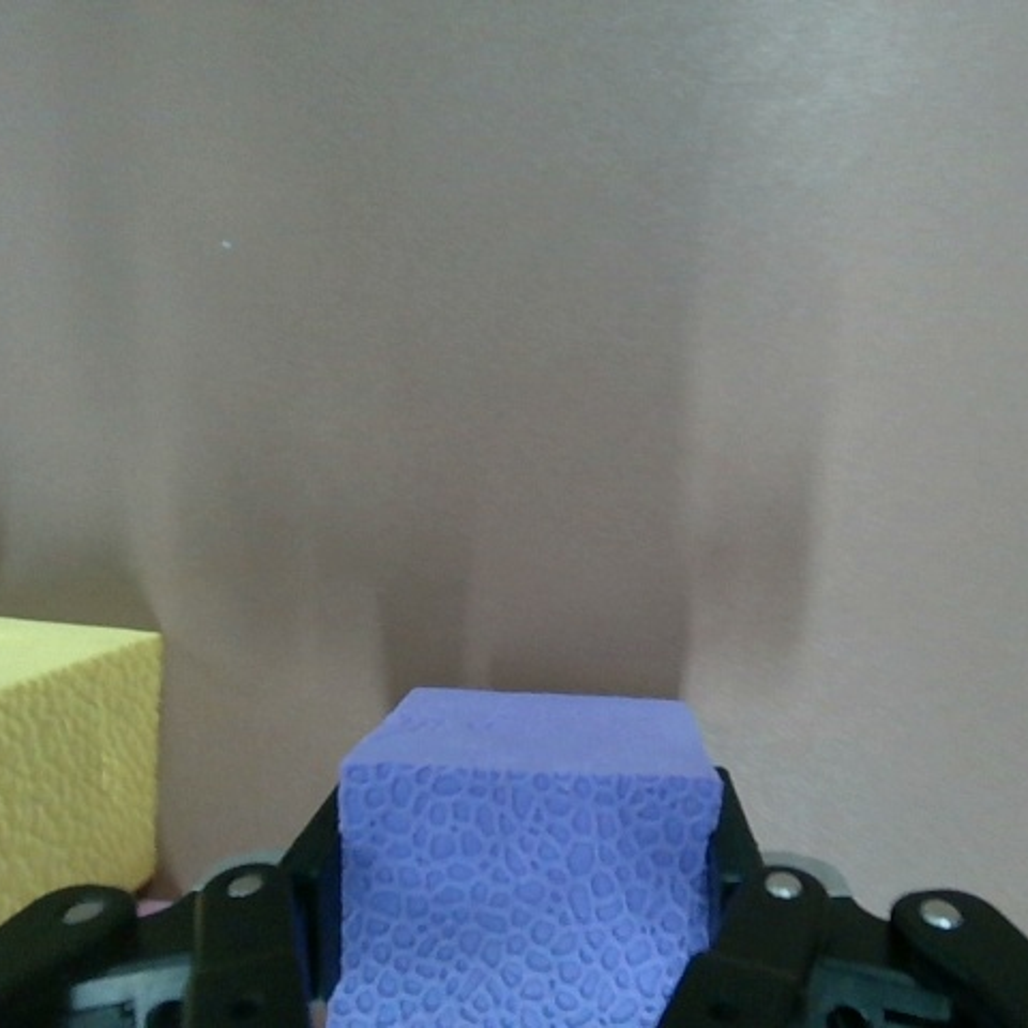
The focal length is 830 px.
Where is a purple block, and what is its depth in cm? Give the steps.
Location: (527, 834)
Opposite edges: (343, 856), (705, 871)
Size in the image = sqrt((705 - 343)^2 + (871 - 856)^2) = 362 px
True size: about 5.7 cm
Depth = focal length * true size / size in the image = 830 * 5.7 / 362 = 13.1 cm
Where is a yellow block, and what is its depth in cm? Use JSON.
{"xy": [28, 718], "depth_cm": 15.3}
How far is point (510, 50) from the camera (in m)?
0.185
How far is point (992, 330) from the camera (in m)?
0.183
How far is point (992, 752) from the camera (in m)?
0.188
